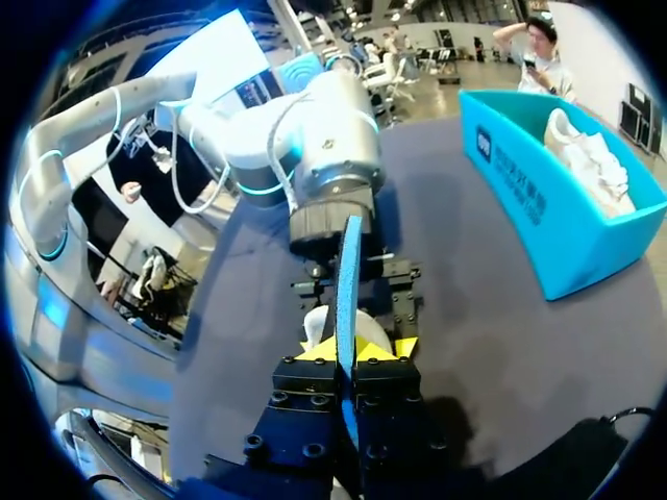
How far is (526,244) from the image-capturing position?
22.6cm

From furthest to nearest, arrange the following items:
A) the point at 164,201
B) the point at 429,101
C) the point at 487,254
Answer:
the point at 429,101
the point at 164,201
the point at 487,254

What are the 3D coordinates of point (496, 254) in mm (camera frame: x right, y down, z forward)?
(200, -2, 247)

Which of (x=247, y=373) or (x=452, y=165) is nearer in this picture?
(x=247, y=373)

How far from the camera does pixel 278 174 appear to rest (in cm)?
22.8

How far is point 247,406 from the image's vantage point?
9.18 inches

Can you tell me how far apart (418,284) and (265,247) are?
30.4 centimetres

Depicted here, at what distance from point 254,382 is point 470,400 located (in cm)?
27.7

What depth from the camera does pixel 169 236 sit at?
89.97 inches

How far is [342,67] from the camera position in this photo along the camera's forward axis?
6.670 ft

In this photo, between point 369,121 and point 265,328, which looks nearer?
point 369,121

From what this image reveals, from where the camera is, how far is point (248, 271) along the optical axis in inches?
15.65

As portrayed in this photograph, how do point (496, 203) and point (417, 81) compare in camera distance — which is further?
point (417, 81)

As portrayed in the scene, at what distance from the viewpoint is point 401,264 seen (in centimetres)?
19.3

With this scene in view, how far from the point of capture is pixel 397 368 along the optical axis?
8.1 cm

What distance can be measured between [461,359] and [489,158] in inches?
12.16

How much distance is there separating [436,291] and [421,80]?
216.00 inches

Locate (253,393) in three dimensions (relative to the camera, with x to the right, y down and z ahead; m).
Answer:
(-0.133, 0.193, 0.245)

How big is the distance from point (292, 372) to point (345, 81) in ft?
1.042

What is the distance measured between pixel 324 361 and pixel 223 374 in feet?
1.006

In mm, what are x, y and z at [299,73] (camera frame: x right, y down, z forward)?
(-618, -2331, 2026)

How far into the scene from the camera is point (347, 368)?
8.9 centimetres

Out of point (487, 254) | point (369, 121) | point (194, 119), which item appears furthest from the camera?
point (194, 119)
